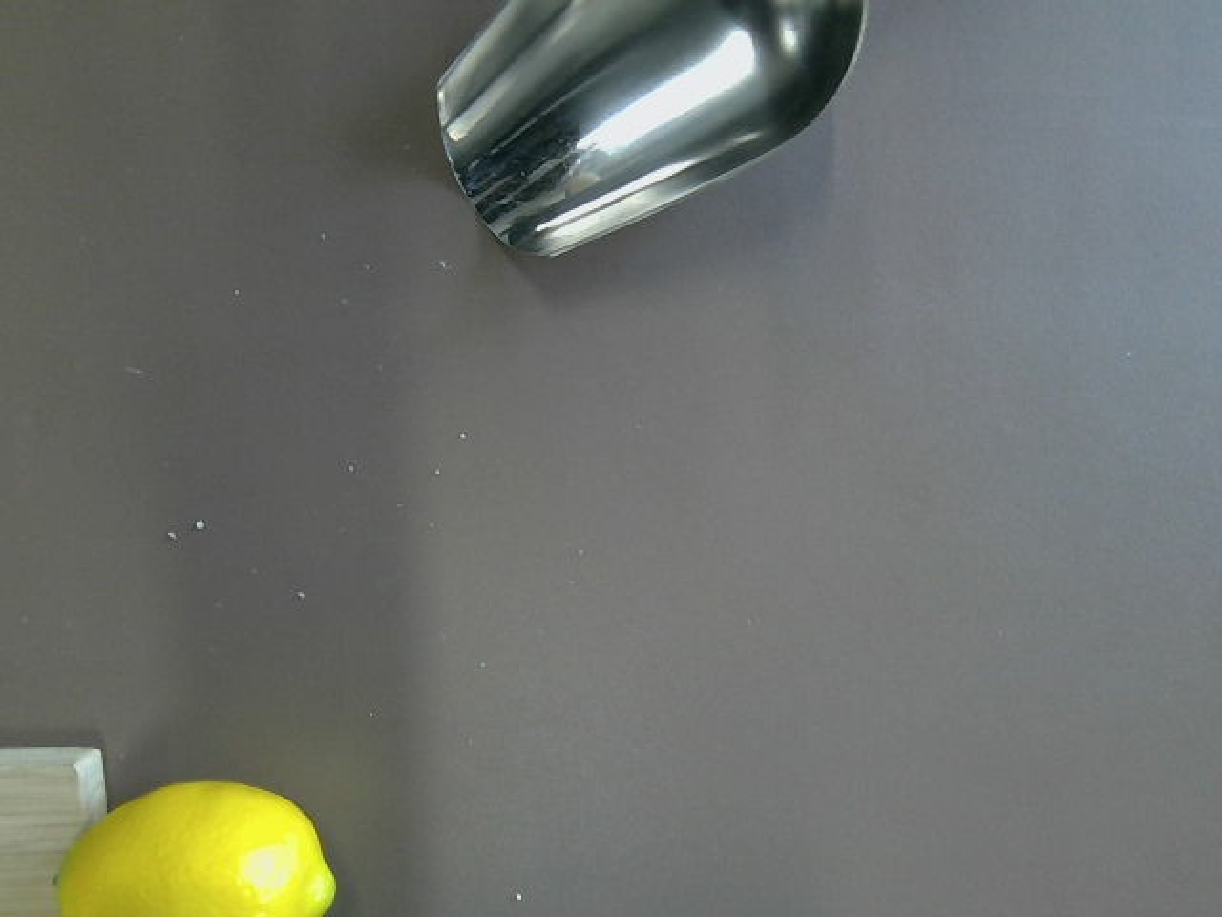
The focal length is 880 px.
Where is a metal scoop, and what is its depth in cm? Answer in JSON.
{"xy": [587, 113], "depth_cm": 29.4}
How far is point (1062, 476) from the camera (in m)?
0.338
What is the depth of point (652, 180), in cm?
30.1
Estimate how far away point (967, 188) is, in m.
0.326
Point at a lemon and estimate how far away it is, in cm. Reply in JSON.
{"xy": [210, 849], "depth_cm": 29.0}
